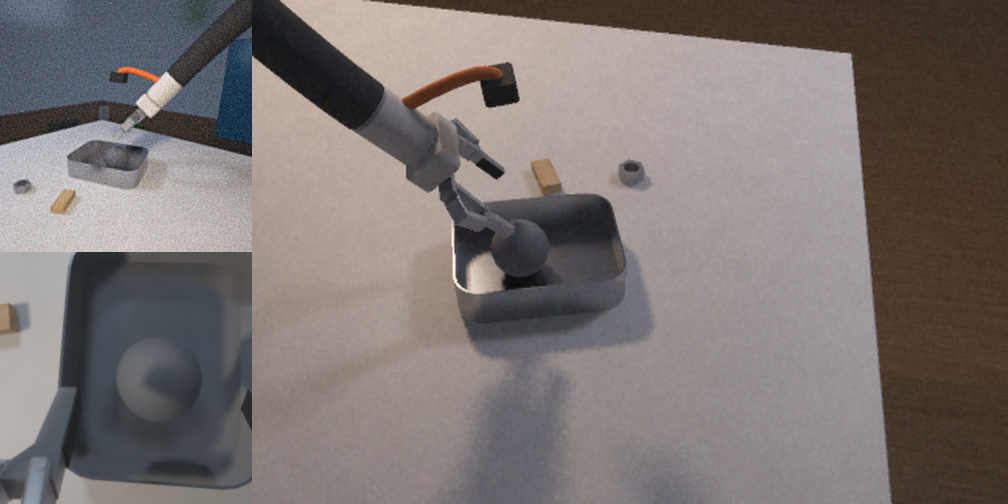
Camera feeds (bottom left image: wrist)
Relative to the camera, the tray seen at 189,308 sits at a depth of 228 millimeters.
Seen from the camera, point 13,334 lies at a depth of 243 millimeters.
The camera is separated from point 232,363 by 224 millimeters.
Of point 145,490 and point 175,346, the more distant from the viewpoint is point 145,490.
The ball seen at 158,378 appears at a camera distance of 162 millimeters.
In camera coordinates, point 126,402 has a depth of 184 millimeters.
The distance from the camera to point 213,499 is 226 millimeters.
From the lens, point 234,318 is about 225 millimeters away.
